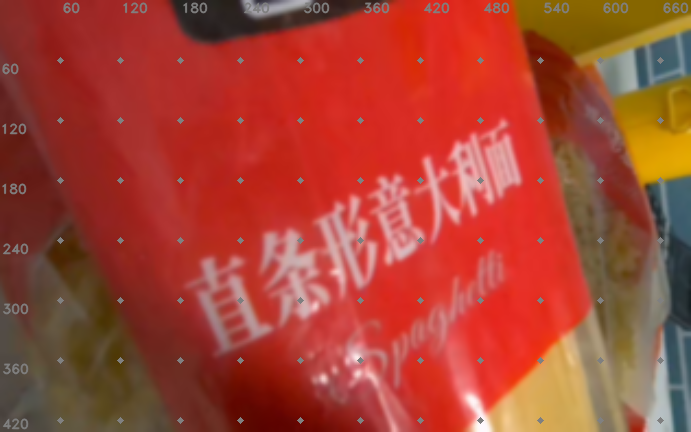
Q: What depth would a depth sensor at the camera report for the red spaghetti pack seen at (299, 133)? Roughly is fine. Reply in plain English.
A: It's roughly 8 centimeters from the lens.
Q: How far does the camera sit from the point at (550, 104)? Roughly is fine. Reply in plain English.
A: Estimated at 27 centimeters.
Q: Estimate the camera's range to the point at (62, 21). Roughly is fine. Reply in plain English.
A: The camera is 7 centimeters from the point at (62, 21).
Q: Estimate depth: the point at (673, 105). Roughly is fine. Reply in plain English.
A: Approximately 47 centimeters.
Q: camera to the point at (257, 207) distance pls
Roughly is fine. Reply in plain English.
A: I'd say 7 centimeters.
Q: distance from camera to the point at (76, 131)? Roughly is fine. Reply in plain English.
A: The depth is 7 centimeters.
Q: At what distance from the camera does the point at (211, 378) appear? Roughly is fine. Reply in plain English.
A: Roughly 7 centimeters.
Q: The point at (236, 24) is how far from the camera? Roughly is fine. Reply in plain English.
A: Approximately 7 centimeters.
